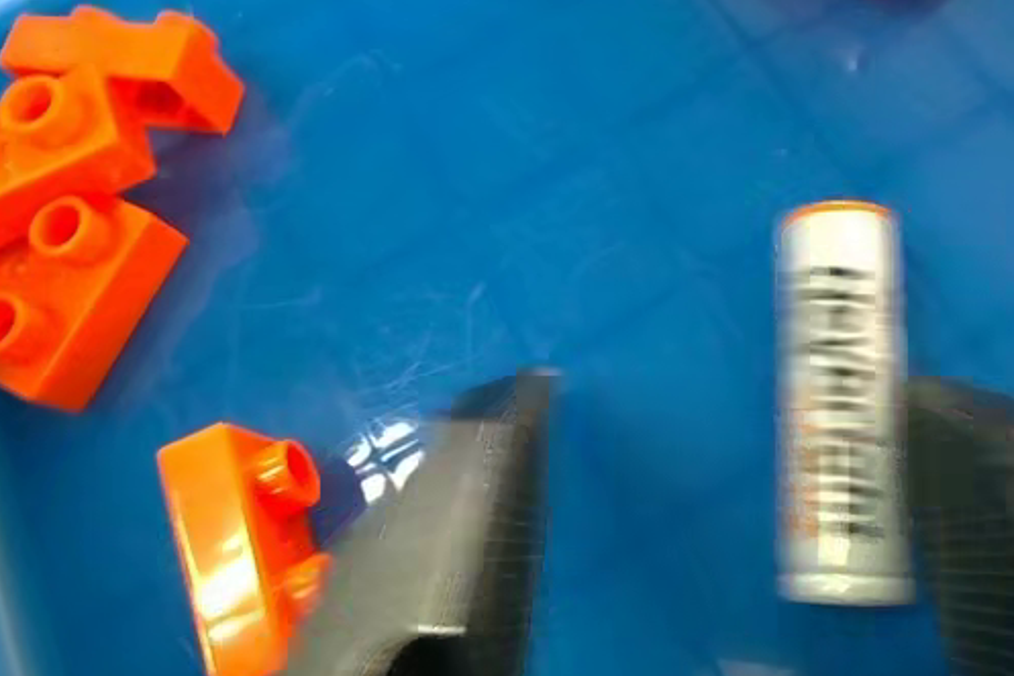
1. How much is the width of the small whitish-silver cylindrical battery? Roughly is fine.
Maybe 14 mm.
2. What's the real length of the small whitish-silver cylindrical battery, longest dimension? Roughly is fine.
It's 51 mm long.
